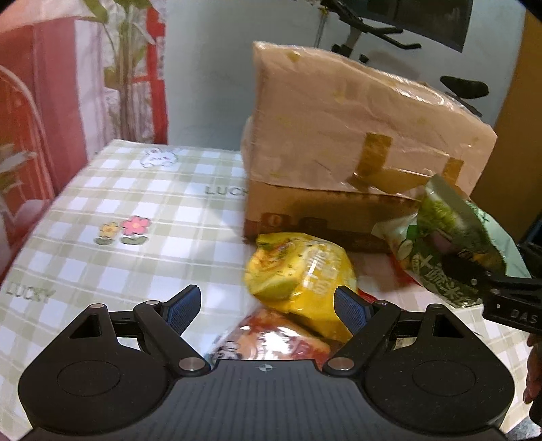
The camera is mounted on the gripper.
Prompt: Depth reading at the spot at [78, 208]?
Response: Roughly 30.9 cm.

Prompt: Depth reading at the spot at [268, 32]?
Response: Roughly 105.0 cm.

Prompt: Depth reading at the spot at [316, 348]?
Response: Roughly 18.4 cm.

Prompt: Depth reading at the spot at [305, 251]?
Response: Roughly 20.3 cm.

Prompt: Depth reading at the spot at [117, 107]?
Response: Roughly 47.3 cm.

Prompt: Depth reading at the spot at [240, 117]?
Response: Roughly 131.5 cm.

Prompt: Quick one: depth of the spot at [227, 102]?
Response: About 118.9 cm from the camera.

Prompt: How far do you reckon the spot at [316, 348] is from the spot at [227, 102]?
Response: 128.2 cm or so.

